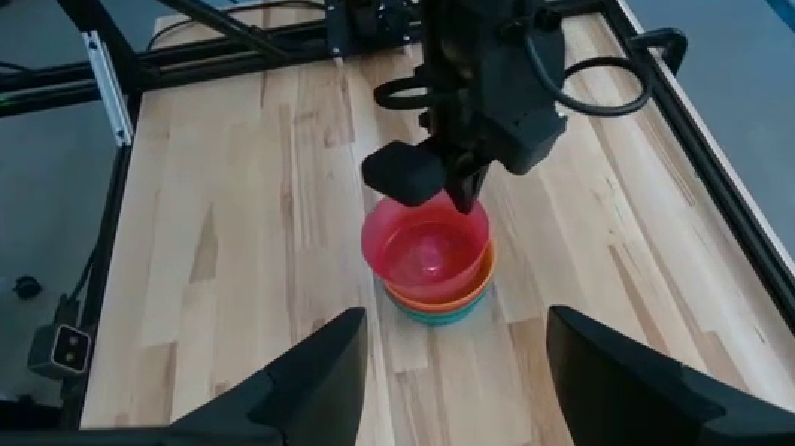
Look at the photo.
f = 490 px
Sideways, where's the orange bowl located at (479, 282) compared to the fingertips? (Unit: centimetres) Reply in plain English.
The lateral move that lines the hand up with the orange bowl is 5 centimetres right.
Estimate how much forward motion is left before the fingertips draw level with the orange bowl. (Unit: centimetres) Reply in plain English.
The forward offset of the orange bowl from the gripper's fingertips along the gripper's axis is 34 centimetres.
